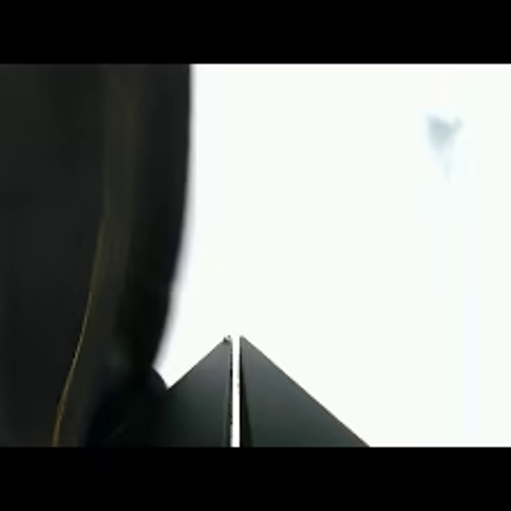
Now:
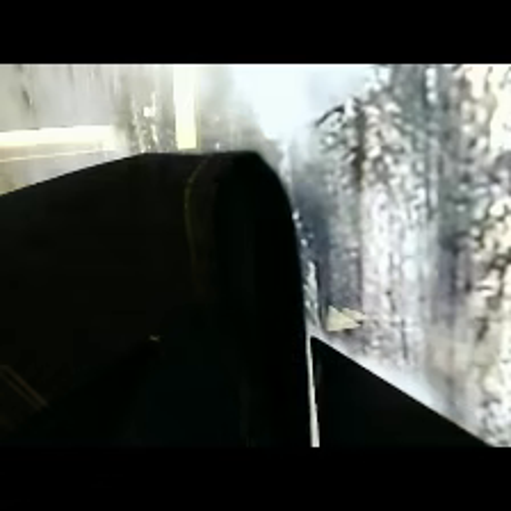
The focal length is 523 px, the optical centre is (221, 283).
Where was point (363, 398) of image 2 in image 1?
on the gripper
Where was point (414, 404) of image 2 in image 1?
on the gripper
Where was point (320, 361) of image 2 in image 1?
on the gripper
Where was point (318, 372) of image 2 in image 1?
on the gripper
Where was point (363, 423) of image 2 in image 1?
on the gripper
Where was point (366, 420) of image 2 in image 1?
on the gripper
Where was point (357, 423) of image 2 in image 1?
on the gripper
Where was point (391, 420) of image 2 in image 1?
on the gripper
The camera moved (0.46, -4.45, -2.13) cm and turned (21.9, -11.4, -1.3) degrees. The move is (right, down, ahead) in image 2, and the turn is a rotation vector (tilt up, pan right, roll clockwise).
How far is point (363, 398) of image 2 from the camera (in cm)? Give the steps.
In image 1: it moves with the camera, so can't triangulate
Depth ≈ 12.4 cm
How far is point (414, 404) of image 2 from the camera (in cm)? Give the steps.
In image 1: it moves with the camera, so can't triangulate
Depth ≈ 11.9 cm
